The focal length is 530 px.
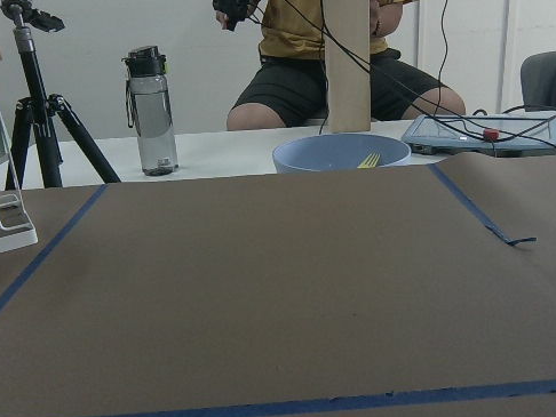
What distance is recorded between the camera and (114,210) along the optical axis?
573 mm

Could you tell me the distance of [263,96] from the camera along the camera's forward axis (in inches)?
56.34

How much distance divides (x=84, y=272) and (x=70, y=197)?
0.20 m

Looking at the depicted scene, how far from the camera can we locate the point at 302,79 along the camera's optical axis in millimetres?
1552

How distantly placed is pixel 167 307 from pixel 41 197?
1.059ft

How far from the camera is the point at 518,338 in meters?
0.33

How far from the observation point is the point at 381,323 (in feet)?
1.15

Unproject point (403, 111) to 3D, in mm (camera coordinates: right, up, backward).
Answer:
(347, 270, -1454)

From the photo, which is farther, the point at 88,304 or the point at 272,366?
the point at 88,304

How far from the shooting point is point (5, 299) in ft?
1.36

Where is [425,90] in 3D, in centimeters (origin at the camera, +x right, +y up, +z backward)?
(39.8, 31.9, -141.7)

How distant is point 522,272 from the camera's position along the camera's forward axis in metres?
0.40

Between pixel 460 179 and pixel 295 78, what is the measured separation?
101.0cm

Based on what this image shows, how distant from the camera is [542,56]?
1.47 metres

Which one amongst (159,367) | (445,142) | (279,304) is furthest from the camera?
(445,142)

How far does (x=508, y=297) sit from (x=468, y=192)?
0.21 m

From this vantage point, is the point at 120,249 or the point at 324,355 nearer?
the point at 324,355

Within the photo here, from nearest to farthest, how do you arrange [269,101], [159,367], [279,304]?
[159,367]
[279,304]
[269,101]

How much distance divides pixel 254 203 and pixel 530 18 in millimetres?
2368

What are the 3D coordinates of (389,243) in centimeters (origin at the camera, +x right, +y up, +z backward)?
(9.7, -3.1, -45.9)

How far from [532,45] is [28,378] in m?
2.67

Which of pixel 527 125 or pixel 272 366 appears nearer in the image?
pixel 272 366

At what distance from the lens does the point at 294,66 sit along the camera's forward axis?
5.220 ft
